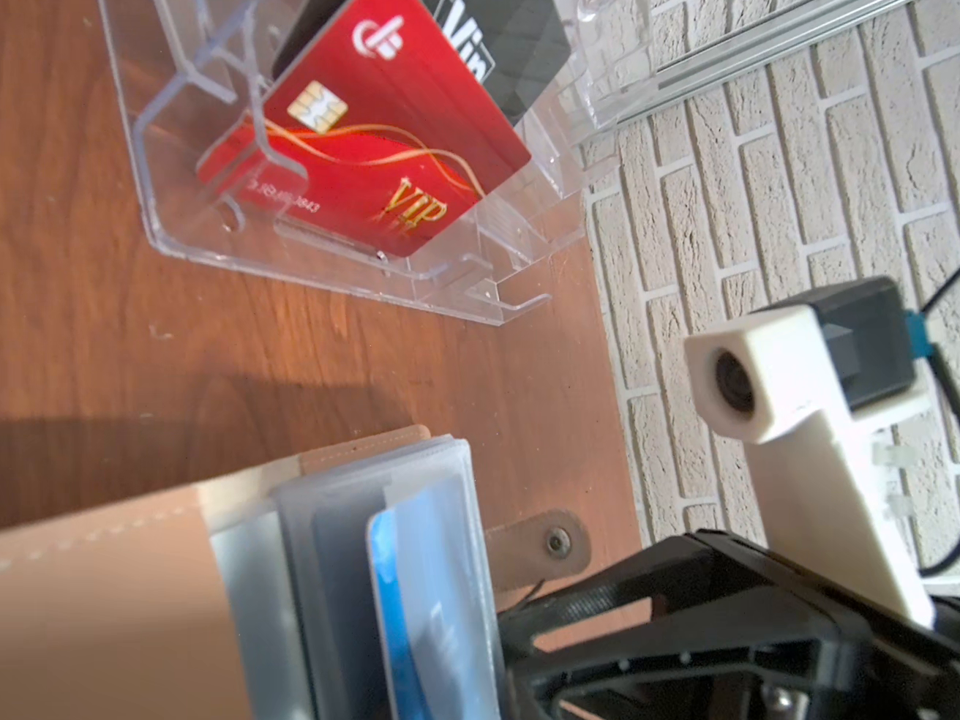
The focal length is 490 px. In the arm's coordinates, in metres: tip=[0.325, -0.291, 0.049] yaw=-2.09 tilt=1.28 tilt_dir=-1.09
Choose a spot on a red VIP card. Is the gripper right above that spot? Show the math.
Red VIP card: pixel (377, 110)
Spot straight below the gripper: (455, 696)
Error right in the image ≈ -0.044 m
Error up in the image ≈ 0.106 m
Image right, in the arm's axes = (cos(yaw), sin(yaw)) = (cos(-2.09), sin(-2.09)) = (-0.496, -0.868)
Image up, in the arm's axes = (-sin(yaw), cos(yaw)) = (0.868, -0.496)
Move = error right × image right + error up × image up = -0.044 × (-0.496, -0.868) + 0.106 × (0.868, -0.496) = (0.114, -0.014) m
Goal = tip + move = (0.325, -0.291) + (0.114, -0.014) = (0.439, -0.305) m
Length of the move = √(0.114² + (-0.014)²) = 0.115 m
Lined up (within 0.02 m)? 0.115 ≥ 0.02, so no
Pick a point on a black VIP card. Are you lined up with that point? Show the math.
Black VIP card: pixel (490, 4)
Spot straight below the gripper: (455, 696)
Error right in the image ≈ -0.039 m (measured in the arm's xy plane; from this camera angle, the point appears right of the landing spot)
Error up in the image ≈ 0.129 m
Image right, in the arm's axes = (cos(yaw), sin(yaw)) = (cos(-2.09), sin(-2.09)) = (-0.496, -0.868)
Image up, in the arm's axes = (-sin(yaw), cos(yaw)) = (0.868, -0.496)
Move = error right × image right + error up × image up = -0.039 × (-0.496, -0.868) + 0.129 × (0.868, -0.496) = (0.131, -0.030) m
Goal = tip + move = (0.325, -0.291) + (0.131, -0.030) = (0.456, -0.321) m
Length of the move = √(0.131² + (-0.030)²) = 0.134 m
Lined up (within 0.02 m)? 0.134 ≥ 0.02, so no
